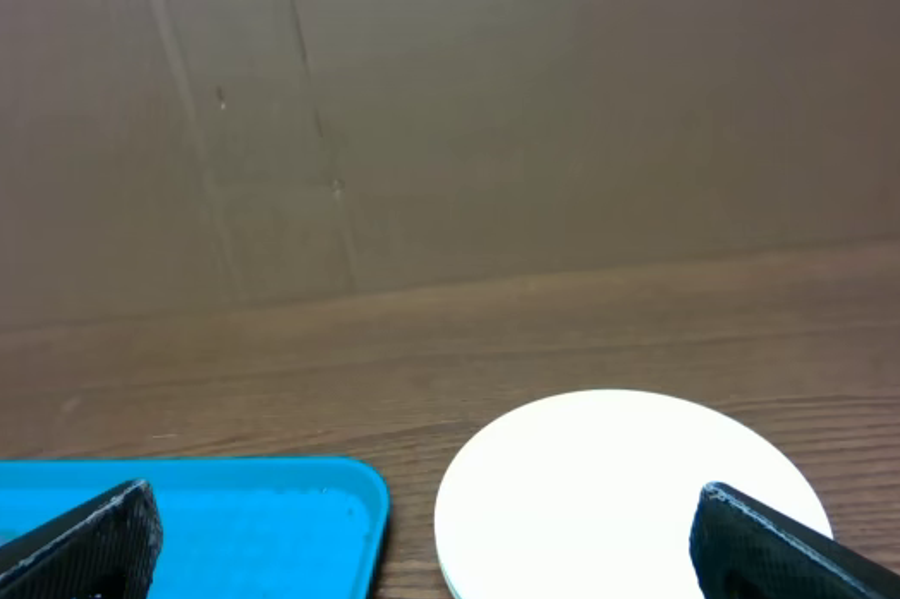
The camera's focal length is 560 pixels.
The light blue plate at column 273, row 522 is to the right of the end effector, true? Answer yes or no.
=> No
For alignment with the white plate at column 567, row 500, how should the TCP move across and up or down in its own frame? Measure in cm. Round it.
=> right: 8, then down: 16
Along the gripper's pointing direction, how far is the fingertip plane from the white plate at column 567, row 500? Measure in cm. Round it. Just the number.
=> 17
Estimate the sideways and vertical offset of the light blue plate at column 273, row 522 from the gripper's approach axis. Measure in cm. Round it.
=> left: 9, then down: 19
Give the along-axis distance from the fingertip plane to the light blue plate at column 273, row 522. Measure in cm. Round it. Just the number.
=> 18
